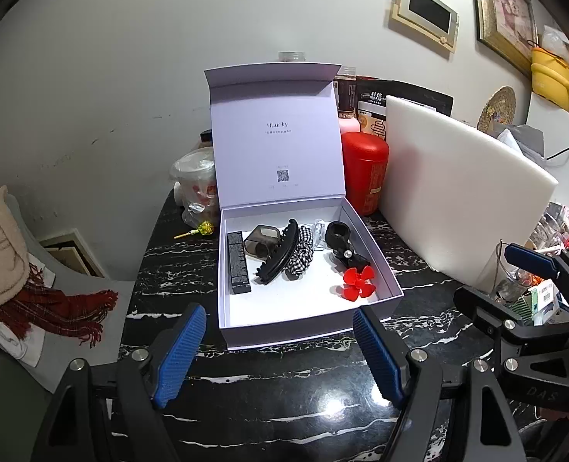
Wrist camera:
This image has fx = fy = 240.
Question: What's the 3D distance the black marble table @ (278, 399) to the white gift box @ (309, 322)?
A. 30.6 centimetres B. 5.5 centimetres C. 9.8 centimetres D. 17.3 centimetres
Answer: C.

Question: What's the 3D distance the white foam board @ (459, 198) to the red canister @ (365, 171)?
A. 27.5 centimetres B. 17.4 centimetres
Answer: B.

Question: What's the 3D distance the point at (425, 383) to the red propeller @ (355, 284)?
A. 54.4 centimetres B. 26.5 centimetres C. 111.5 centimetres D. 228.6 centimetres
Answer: B.

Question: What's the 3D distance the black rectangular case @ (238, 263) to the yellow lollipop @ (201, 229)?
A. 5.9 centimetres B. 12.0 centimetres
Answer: B.

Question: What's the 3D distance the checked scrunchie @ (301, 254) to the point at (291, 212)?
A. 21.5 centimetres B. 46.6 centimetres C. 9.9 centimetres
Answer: C.

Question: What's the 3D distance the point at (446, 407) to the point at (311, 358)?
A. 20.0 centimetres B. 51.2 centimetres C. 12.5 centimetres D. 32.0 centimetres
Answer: A.

